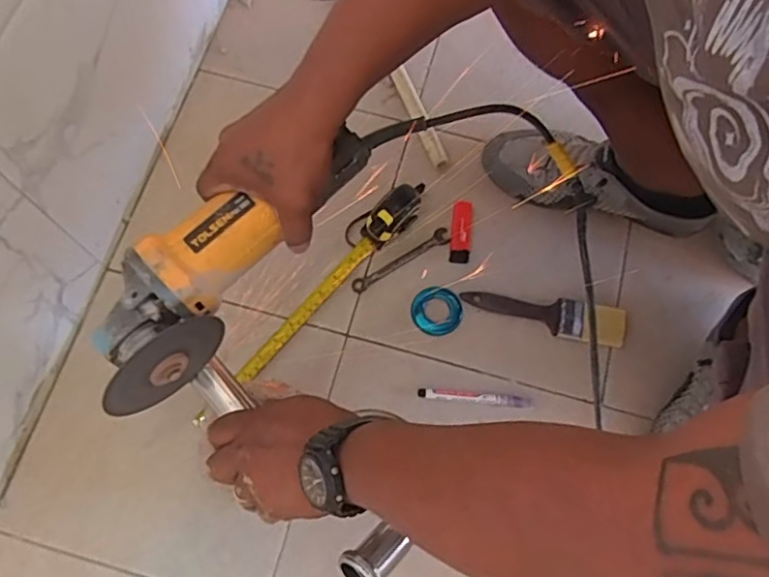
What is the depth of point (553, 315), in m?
0.727
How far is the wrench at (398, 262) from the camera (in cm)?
74.9
